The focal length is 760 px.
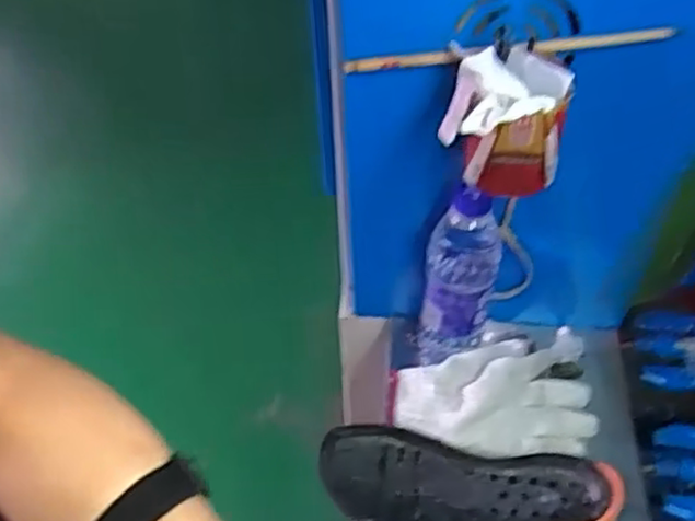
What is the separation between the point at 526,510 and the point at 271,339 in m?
2.084

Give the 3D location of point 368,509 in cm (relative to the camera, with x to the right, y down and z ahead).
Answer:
(1.7, 20.9, 64.0)

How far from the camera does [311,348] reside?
2678mm

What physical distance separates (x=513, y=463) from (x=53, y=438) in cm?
43.8

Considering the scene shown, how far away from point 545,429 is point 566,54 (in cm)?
34.1

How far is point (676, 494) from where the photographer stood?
28.73 inches

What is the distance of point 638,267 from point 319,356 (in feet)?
6.513

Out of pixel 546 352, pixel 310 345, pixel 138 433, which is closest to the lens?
pixel 138 433

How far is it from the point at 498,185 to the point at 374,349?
0.332 m

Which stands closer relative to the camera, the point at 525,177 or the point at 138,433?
the point at 138,433

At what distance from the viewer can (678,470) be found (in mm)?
734

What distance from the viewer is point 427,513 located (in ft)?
2.178

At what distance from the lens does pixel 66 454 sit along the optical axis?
0.360 m

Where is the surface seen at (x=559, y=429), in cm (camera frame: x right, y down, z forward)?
(19.6, 15.6, 71.1)

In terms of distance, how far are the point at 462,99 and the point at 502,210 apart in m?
0.163

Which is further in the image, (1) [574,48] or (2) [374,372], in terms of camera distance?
(2) [374,372]

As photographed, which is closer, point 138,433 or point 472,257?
point 138,433

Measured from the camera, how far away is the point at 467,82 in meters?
0.525

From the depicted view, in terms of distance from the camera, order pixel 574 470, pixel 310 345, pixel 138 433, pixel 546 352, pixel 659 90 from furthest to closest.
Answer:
pixel 310 345
pixel 546 352
pixel 574 470
pixel 659 90
pixel 138 433

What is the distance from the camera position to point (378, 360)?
0.852 metres

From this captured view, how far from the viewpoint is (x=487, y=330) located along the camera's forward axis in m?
0.775

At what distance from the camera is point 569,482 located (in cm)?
66.7

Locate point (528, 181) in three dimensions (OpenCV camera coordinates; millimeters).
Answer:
(131, -58, 557)
